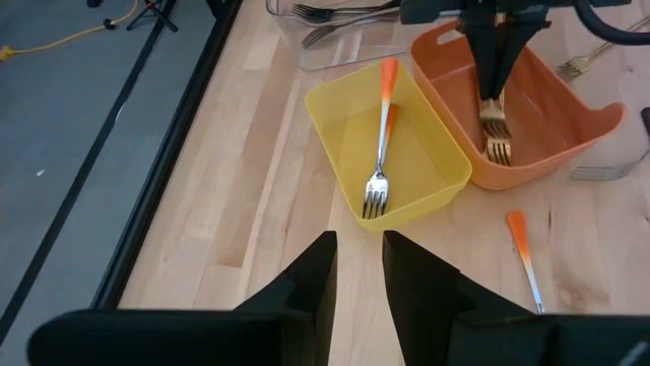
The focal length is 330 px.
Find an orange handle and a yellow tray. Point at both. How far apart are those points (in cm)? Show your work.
Orange handle: pixel (381, 143), depth ≈ 38.1 cm
Yellow tray: pixel (391, 168), depth ≈ 40.8 cm
Gap across the image ≈ 3.2 cm
Depth gap = 40.8 − 38.1 = 2.7 cm
Distance = √(gap across the image² + depth gap²) = √(3.2² + 2.7²) = 4.2 cm
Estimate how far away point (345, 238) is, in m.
0.38
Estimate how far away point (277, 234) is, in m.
0.40
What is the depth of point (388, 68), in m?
0.40
